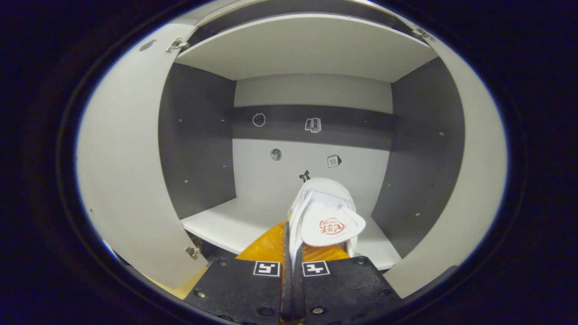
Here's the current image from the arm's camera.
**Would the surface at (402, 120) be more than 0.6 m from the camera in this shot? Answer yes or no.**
No.

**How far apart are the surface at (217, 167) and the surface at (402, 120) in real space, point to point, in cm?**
Approx. 49.4 cm.

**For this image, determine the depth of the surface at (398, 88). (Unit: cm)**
Approx. 23.0 cm.

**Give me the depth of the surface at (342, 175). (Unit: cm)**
Approx. 37.6 cm.

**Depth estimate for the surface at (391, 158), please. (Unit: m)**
Approx. 0.308 m.

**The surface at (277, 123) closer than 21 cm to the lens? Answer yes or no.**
No.

